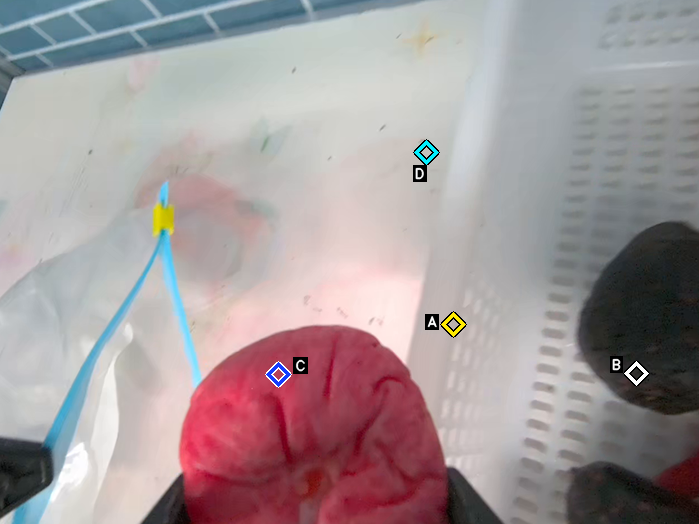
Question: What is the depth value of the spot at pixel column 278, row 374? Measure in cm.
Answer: 8.2 centimetres.

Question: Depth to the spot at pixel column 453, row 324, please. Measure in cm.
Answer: 14.9 centimetres.

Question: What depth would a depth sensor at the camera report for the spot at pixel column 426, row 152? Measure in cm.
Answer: 28.4 centimetres.

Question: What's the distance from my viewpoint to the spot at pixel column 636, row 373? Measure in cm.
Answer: 17.0 centimetres.

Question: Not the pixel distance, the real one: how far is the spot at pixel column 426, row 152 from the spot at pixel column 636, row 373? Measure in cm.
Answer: 17.6 centimetres.

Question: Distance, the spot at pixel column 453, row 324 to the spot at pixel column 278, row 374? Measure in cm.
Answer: 8.7 centimetres.

